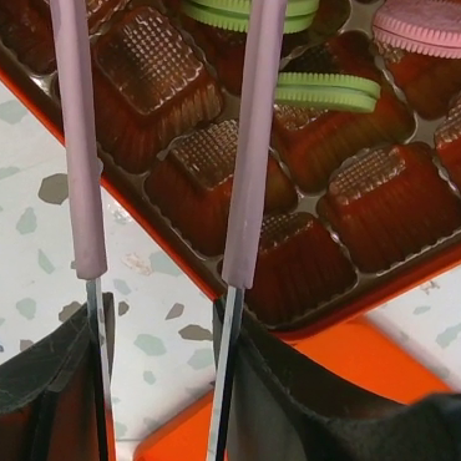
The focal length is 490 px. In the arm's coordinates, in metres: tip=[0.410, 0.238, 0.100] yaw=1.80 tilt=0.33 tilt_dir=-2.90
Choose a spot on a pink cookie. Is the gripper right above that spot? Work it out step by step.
Pink cookie: pixel (430, 25)
Where the gripper would land: (164, 249)
Offset right in the picture ~ 0.080 m
Offset up in the picture ~ 0.073 m
Picture right, in the arm's axes = (cos(yaw), sin(yaw)) = (cos(1.80), sin(1.80)) = (-0.227, 0.974)
Picture up, in the arm's axes = (-sin(yaw), cos(yaw)) = (-0.974, -0.227)
Move = offset right * picture right + offset up * picture up = 0.080 * (-0.227, 0.974) + 0.073 * (-0.974, -0.227) = (-0.089, 0.061) m
New position = tip + move = (0.410, 0.238) + (-0.089, 0.061) = (0.321, 0.299) m
Distance to move = sqrt((-0.089)**2 + 0.061**2) = 0.108 m
Lined up (within 0.02 m)? 0.108 >= 0.02, so no
